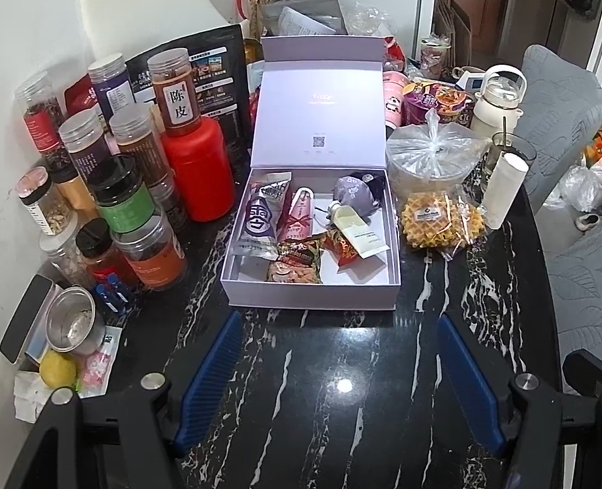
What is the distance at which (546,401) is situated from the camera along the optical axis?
0.206 feet

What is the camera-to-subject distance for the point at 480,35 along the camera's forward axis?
2.92 metres

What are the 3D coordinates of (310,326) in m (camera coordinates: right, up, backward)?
(0.011, -0.104, -0.421)

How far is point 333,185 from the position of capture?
1.807 feet

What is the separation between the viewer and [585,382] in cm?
9.3

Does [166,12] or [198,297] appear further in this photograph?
[166,12]

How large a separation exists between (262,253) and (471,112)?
54.2 cm

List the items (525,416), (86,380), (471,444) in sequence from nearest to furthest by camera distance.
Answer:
(525,416) → (471,444) → (86,380)

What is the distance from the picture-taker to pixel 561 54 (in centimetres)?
156.6

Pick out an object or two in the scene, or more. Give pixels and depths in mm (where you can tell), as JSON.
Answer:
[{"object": "red canister", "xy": [198, 171], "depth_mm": 470}, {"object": "cream tube", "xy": [357, 231], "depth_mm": 453}, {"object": "silver-and-purple pouch", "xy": [259, 217], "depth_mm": 433}, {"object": "pink packet", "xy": [299, 214], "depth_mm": 528}, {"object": "white roll", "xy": [505, 187], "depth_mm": 434}, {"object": "knotted clear plastic bag", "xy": [434, 158]}]

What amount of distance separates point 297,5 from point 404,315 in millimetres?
654

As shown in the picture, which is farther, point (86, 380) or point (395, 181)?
point (395, 181)

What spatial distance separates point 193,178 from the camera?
1.560 feet

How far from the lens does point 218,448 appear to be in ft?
1.07

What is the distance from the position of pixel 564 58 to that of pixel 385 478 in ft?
8.49

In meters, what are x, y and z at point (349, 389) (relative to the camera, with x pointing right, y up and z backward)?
(0.053, -0.169, -0.364)

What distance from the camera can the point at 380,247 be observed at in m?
0.45

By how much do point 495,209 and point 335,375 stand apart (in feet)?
1.17
